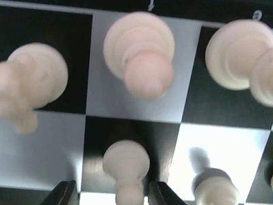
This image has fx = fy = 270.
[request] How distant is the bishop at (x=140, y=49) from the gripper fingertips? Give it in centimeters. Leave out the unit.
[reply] 6.1
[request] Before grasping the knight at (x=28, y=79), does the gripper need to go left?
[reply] yes
